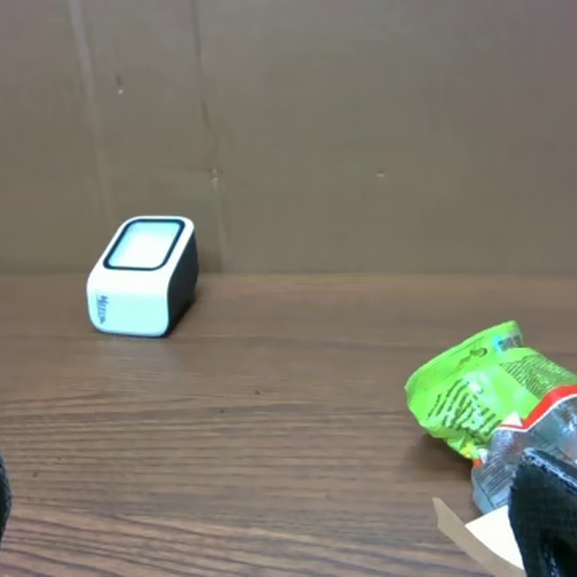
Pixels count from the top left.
the green packet left/right of gripper: right
the green packet ahead of fingertips along the gripper's axis: 8.3 inches
